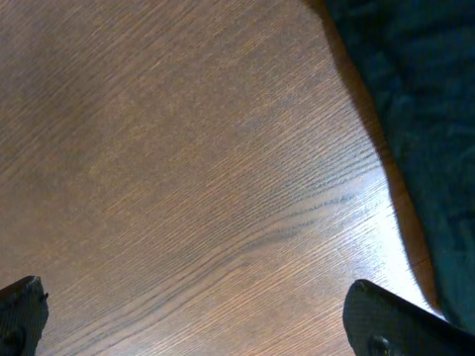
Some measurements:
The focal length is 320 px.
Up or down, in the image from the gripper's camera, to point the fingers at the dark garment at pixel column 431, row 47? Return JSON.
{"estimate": "up"}
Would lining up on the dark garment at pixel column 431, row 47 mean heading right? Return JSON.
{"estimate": true}
